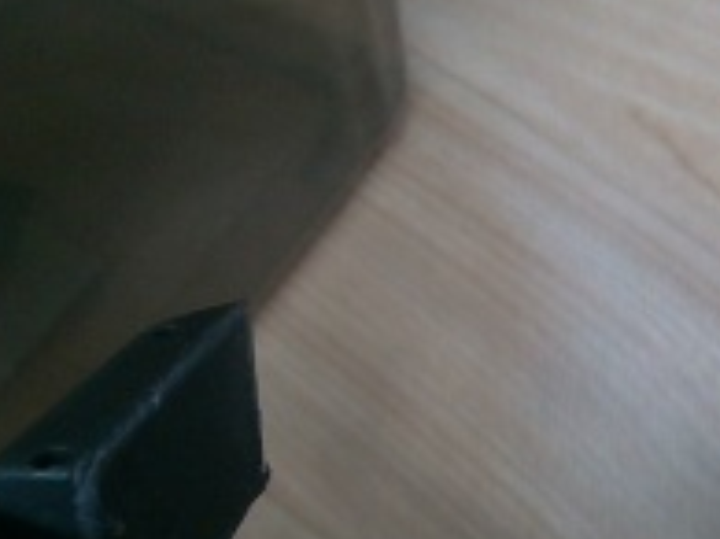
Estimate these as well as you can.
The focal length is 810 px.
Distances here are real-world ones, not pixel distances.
est. distance the point at (463, 363) to the point at (186, 75): 97 millimeters
depth of the point at (186, 75): 189 millimeters
the point at (577, 119) depth value: 156 millimeters
the point at (286, 326)-the point at (707, 422) closer to camera: the point at (707, 422)
the point at (463, 363) depth from viewpoint: 135 millimeters
the point at (382, 145) distance from lens: 165 millimeters
